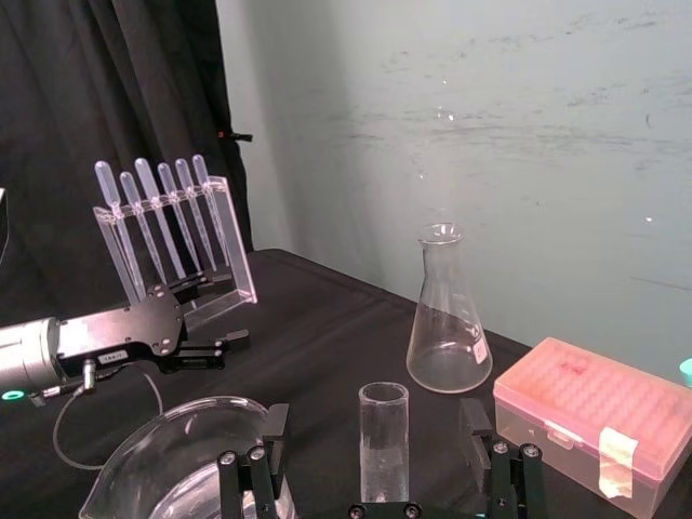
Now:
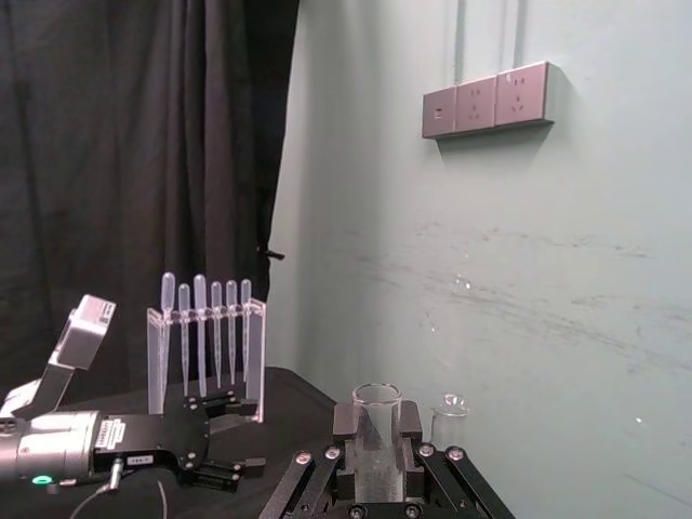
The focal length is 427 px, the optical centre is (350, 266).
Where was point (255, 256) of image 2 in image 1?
[217, 139]
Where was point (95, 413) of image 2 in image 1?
[47, 320]
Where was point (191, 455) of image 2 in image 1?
[166, 341]
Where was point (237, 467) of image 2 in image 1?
[218, 343]
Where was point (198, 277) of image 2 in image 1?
[139, 161]
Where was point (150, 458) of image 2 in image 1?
[124, 353]
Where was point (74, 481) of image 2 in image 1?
[58, 390]
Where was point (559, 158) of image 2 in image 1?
out of view
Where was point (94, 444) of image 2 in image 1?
[56, 351]
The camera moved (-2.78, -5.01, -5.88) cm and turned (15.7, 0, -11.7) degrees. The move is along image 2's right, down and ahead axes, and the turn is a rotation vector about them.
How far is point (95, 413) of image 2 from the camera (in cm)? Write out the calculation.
In image 1: (47, 320)
Lens distortion: small
Without the rotation = (47, 320) rotated by (-15.7, 0, 11.7) degrees = (13, 377)
Disparity in x = 13 - 95 = -82 px
Pixels from centre = 13 - 350 = -337 px
Depth = (focal length · move right - pixels from centre · move ahead) / disparity = (427 · (-2.78) - (-337) · (-5.88)) / (-82) = (-1187.06 - 1981.56) / (-82) = -3168.62 / (-82) = 38.6 cm
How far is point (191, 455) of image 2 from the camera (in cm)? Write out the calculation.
In image 1: (166, 341)
Lens distortion: small
Without the rotation = (166, 341) rotated by (-15.7, 0, 11.7) degrees = (127, 426)
Disparity in x = 127 - 191 = -64 px
Pixels from centre = 127 - 350 = -223 px
Depth = (focal length · move right - pixels from centre · move ahead) / disparity = (427 · (-2.78) - (-223) · (-5.88)) / (-64) = (-1187.06 - 1311.24) / (-64) = -2498.3 / (-64) = 39.0 cm
